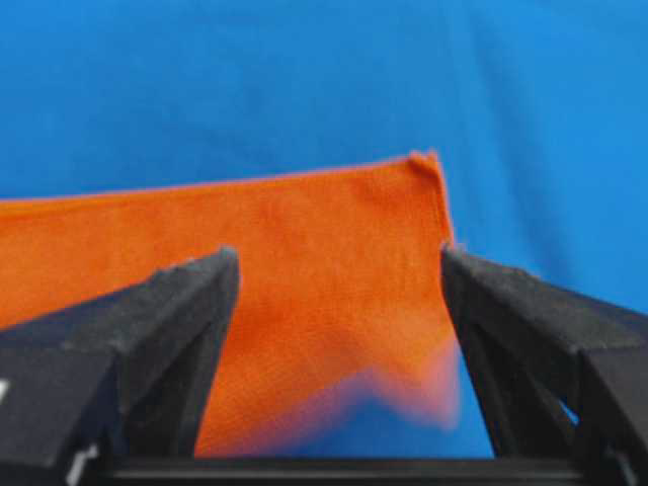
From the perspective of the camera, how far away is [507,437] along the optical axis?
12.5cm

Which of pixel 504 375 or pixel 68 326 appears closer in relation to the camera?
pixel 68 326

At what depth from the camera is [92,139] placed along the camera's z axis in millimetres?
310

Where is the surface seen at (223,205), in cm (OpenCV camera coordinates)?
(-4.0, -1.5, 28.8)

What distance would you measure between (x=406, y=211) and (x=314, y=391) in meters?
0.09

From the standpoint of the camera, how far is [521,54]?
11.95 inches

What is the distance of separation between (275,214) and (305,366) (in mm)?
68

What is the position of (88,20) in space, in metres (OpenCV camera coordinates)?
(-0.117, -0.114, 0.337)

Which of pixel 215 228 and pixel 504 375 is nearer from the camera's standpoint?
pixel 504 375

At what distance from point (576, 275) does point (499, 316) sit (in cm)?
16.6

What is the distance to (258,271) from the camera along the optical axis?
0.28 meters

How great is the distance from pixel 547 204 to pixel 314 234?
0.10 metres

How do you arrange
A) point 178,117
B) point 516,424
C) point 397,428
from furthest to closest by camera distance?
1. point 178,117
2. point 397,428
3. point 516,424

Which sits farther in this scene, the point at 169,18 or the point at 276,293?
the point at 169,18

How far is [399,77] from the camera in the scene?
306 millimetres

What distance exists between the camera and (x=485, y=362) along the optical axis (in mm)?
133

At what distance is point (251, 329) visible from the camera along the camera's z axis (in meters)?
0.27

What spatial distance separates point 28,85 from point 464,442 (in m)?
0.27

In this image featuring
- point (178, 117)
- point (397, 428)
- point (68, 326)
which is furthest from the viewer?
point (178, 117)

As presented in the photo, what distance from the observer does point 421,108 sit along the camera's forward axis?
0.980 feet

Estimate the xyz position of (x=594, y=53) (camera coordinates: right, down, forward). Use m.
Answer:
(0.132, -0.087, 0.300)

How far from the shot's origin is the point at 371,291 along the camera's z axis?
26.8 cm

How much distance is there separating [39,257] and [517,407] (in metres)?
0.23
